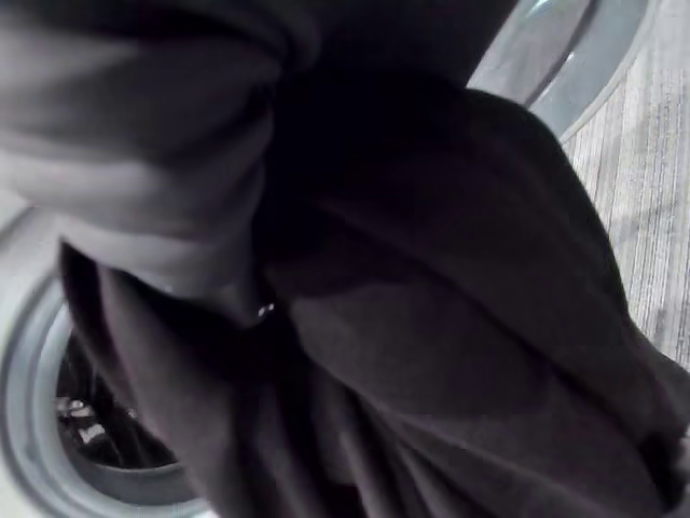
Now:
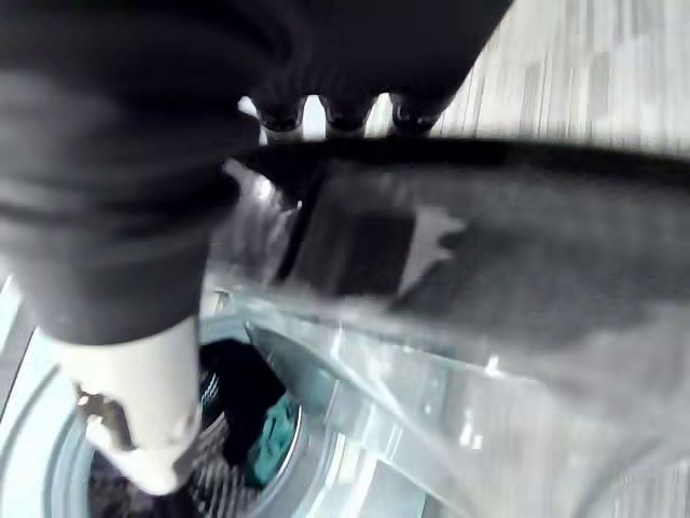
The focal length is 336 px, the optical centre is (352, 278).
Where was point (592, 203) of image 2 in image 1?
moved
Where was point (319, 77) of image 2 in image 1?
on the gripper
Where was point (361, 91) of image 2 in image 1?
on the gripper
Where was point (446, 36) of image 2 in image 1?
on the gripper
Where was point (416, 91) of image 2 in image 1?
on the gripper
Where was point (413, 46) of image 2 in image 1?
on the gripper
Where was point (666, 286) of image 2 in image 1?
on the gripper
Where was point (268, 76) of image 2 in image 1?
on the gripper
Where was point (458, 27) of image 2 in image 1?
on the gripper
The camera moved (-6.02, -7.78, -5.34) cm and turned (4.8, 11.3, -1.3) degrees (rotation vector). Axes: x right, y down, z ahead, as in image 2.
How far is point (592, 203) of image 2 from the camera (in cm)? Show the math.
Match in image 1: it moved, so can't triangulate
Depth ≈ 5.2 cm
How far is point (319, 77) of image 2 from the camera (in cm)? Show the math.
Match in image 1: it moves with the camera, so can't triangulate
Depth ≈ 7.7 cm
